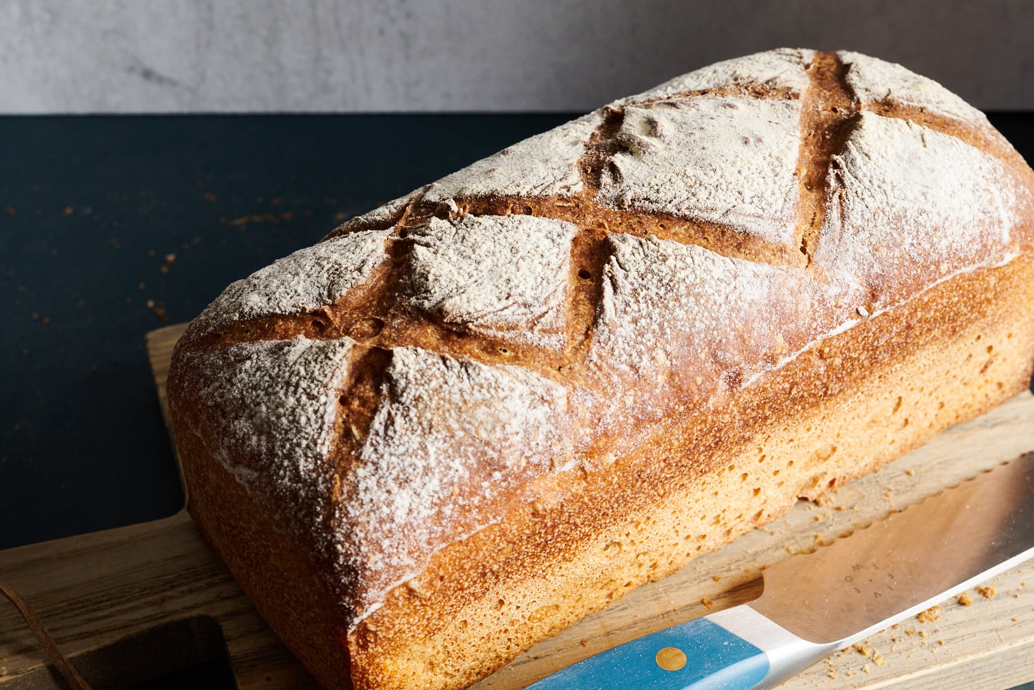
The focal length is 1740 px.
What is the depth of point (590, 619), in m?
0.51
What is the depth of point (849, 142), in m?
0.52
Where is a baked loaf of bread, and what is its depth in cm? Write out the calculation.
Pixel: (603, 362)
Endpoints: (213, 544), (1025, 167)
Span in the image = sqrt((1025 - 213)^2 + (544 - 167)^2) = 895 px
Actual span ≈ 25.0 cm
Distance from the camera = focal length * actual span / span in the image = 1740 * 25.0 / 895 = 48.6 cm
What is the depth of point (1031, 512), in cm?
52.9
